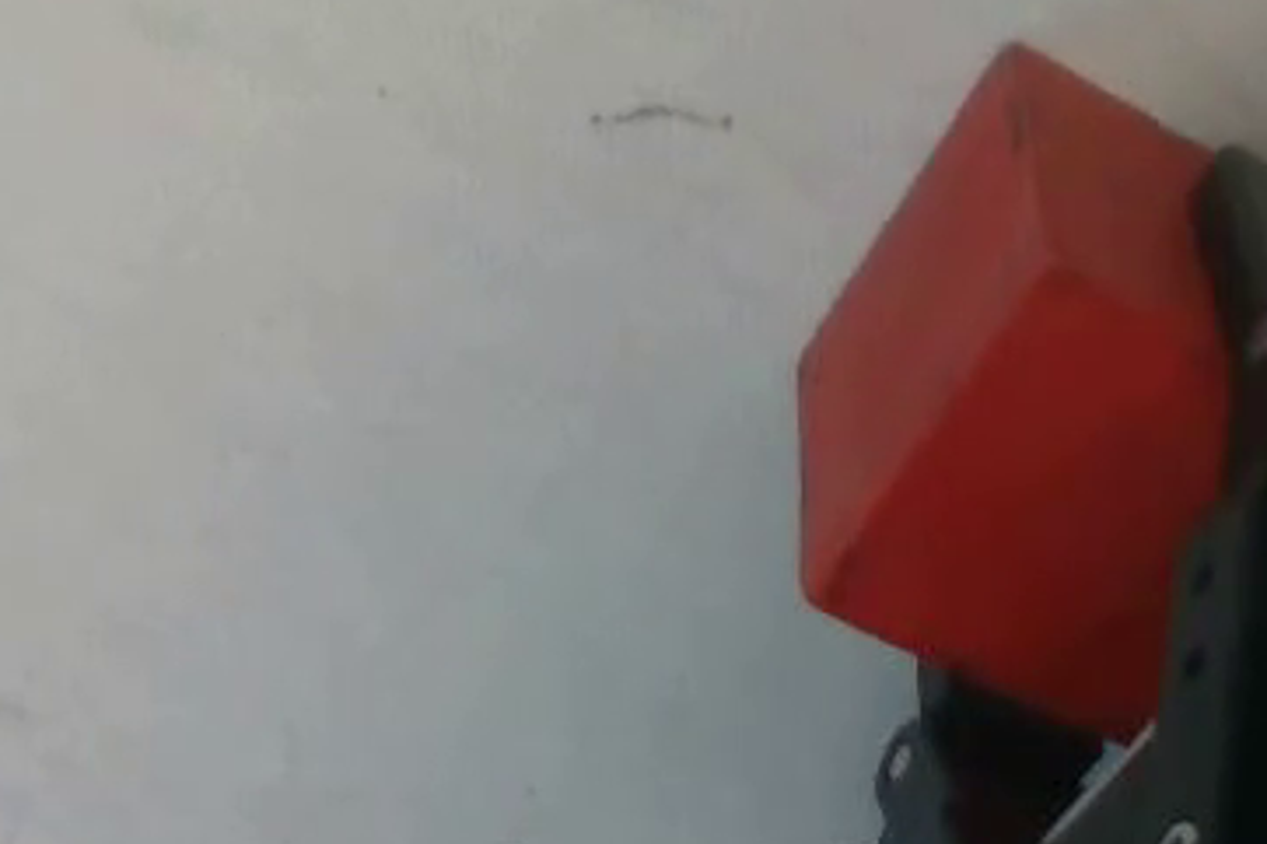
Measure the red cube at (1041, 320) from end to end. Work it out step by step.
True span ≈ 6.7 cm
Endpoints: (937, 662), (1111, 96)
Span in pixels = √((1111 - 937)² + (662 - 96)²) = 592 px
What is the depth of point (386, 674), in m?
0.30
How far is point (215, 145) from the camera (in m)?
0.25
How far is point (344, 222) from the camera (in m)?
0.25
